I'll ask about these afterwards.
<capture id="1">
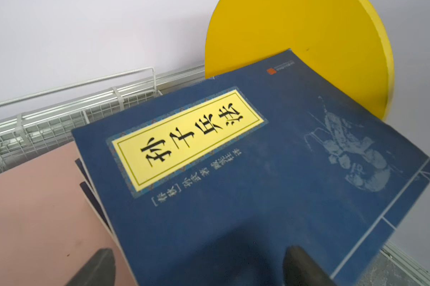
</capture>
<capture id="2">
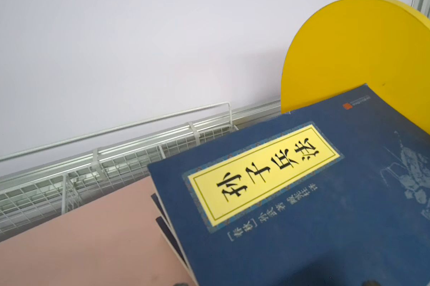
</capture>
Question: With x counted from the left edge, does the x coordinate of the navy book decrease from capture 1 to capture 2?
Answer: No.

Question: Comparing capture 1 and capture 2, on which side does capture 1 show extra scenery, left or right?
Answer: Right.

